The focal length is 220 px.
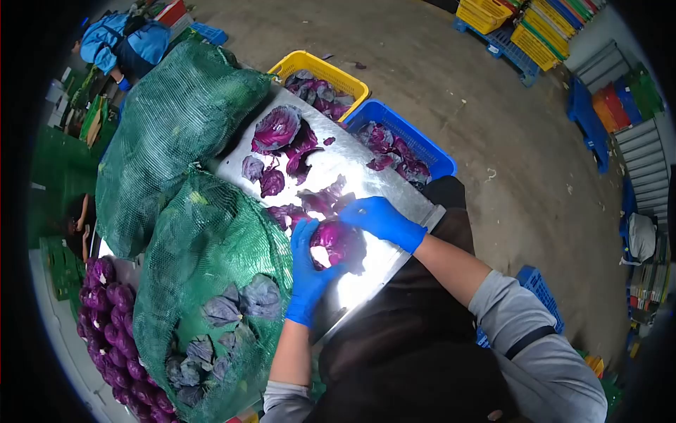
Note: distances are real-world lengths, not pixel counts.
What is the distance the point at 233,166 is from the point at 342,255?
0.381 m

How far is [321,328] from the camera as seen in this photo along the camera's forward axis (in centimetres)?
45.8

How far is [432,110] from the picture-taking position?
1430mm

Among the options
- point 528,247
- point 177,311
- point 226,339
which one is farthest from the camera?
point 528,247

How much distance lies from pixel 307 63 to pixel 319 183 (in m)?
1.192

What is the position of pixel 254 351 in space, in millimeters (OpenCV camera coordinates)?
(-225, 306, 372)

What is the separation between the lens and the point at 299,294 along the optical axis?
348mm

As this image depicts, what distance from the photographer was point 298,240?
1.228 ft

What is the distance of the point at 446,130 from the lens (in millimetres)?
1425

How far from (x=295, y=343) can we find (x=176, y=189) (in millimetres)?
450

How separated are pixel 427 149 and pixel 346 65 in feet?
3.198

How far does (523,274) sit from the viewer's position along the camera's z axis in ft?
4.528

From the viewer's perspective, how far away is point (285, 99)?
516 mm

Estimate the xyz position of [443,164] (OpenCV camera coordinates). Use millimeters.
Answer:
(490, -279, 1134)

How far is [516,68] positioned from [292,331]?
3065 mm

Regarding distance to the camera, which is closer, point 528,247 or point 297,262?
point 297,262

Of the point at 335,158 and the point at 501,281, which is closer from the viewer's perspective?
the point at 501,281

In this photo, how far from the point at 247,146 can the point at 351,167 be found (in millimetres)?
290

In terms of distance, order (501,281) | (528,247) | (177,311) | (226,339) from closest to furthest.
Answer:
(501,281) < (177,311) < (226,339) < (528,247)

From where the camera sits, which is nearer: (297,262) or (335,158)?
(297,262)

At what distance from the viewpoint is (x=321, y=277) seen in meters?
0.355

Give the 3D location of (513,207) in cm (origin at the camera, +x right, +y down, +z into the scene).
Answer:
(129.1, -4.7, 144.5)

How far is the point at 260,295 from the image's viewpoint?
469 millimetres
